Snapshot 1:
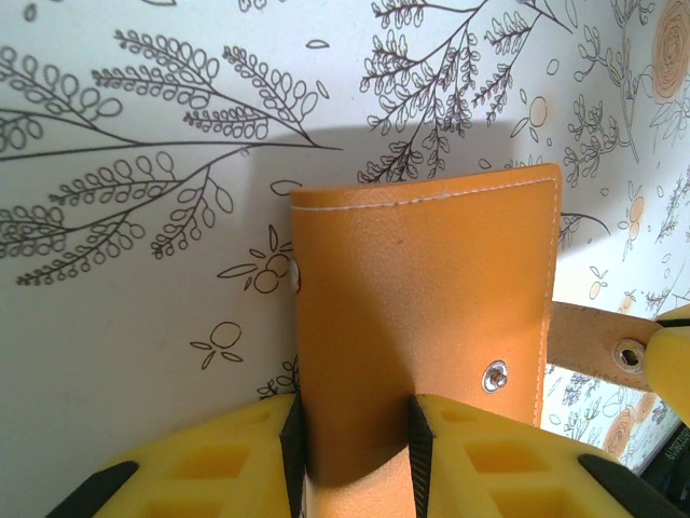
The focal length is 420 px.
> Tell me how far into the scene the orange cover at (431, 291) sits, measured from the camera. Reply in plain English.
The picture puts the orange cover at (431, 291) at a depth of 8.8 cm.
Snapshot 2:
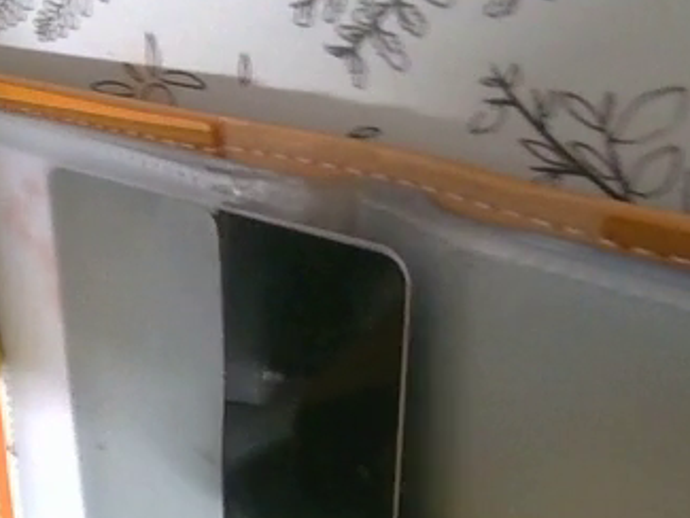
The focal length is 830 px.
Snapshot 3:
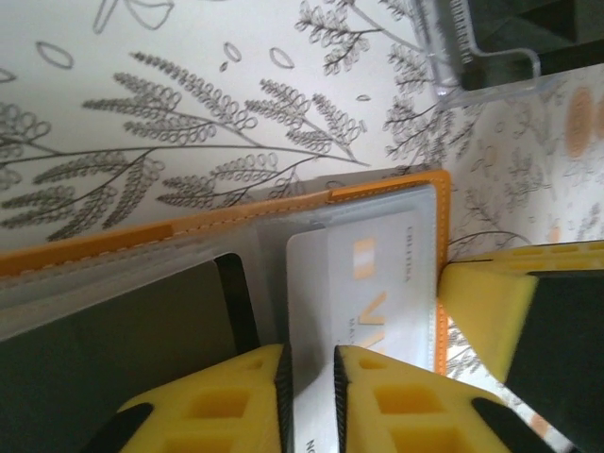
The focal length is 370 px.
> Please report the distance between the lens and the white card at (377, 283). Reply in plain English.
The distance between the camera and the white card at (377, 283) comes out to 10.9 cm.
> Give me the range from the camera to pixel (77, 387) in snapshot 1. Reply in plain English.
Pixel (77, 387) in snapshot 1 has a depth from the camera of 6.8 cm.
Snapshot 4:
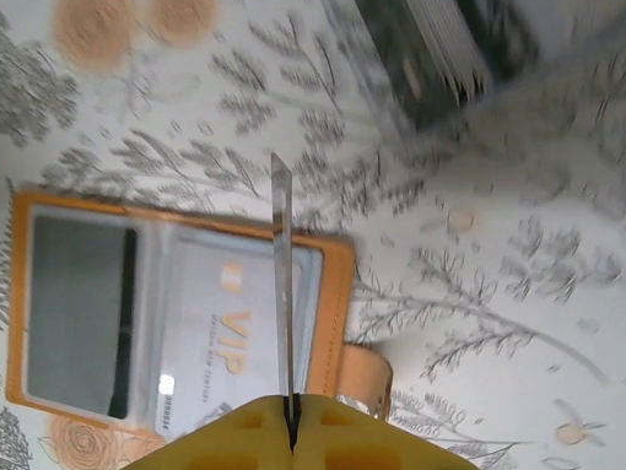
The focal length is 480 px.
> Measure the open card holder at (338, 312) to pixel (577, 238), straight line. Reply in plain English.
The direct distance between the open card holder at (338, 312) and pixel (577, 238) works out to 8.9 cm.
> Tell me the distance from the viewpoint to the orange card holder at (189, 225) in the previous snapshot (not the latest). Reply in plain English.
Looking through the camera, the orange card holder at (189, 225) in the previous snapshot (not the latest) is about 8.3 cm away.
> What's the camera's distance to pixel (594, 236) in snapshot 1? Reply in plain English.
Pixel (594, 236) in snapshot 1 has a depth from the camera of 16.5 cm.
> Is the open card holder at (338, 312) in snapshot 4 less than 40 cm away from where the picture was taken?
yep
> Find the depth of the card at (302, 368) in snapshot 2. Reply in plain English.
Relative to the camera, the card at (302, 368) in snapshot 2 sits at a depth of 9.0 cm.
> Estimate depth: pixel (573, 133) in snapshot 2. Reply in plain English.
From the look of it, pixel (573, 133) in snapshot 2 is 7.7 cm from the camera.
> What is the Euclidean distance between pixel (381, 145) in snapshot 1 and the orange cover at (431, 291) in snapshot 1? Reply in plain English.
Pixel (381, 145) in snapshot 1 and the orange cover at (431, 291) in snapshot 1 sit about 3.4 cm from each other.
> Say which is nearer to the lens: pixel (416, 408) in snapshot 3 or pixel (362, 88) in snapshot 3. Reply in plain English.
Of the two, pixel (416, 408) in snapshot 3 and pixel (362, 88) in snapshot 3, the one nearest the camera is pixel (416, 408) in snapshot 3.
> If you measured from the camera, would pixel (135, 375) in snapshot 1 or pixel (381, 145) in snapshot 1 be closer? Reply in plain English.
The nearer to the camera, of pixel (135, 375) in snapshot 1 and pixel (381, 145) in snapshot 1, is pixel (135, 375) in snapshot 1.
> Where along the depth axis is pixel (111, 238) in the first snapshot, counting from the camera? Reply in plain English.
The distance between the camera and pixel (111, 238) in the first snapshot comes out to 6.6 cm.
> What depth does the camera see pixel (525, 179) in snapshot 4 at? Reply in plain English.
The camera depth at pixel (525, 179) in snapshot 4 is 17.5 cm.
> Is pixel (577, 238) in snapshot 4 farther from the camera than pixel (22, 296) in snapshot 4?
nope
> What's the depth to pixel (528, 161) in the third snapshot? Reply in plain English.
From the lens, pixel (528, 161) in the third snapshot is about 17.8 cm away.
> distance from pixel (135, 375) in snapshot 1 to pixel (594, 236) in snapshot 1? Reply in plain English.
The straight-line distance between pixel (135, 375) in snapshot 1 and pixel (594, 236) in snapshot 1 is 16.6 cm.
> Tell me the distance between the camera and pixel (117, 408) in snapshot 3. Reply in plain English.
In camera coordinates, pixel (117, 408) in snapshot 3 has a depth of 7.2 cm.
